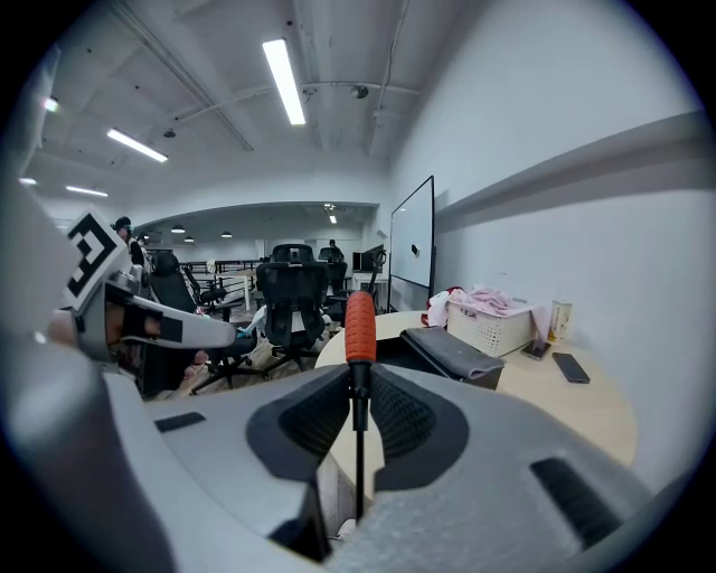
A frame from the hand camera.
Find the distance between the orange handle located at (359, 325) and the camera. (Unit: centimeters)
12.1 centimeters, roughly.
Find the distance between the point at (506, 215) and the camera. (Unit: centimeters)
76.1 centimeters, roughly.
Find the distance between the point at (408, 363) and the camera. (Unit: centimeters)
42.2 centimeters, roughly.
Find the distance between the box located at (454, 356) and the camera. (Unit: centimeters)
30.9 centimeters, roughly.
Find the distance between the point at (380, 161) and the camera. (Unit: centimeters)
291.3 centimeters, roughly.
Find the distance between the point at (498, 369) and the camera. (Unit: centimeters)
25.5 centimeters, roughly.
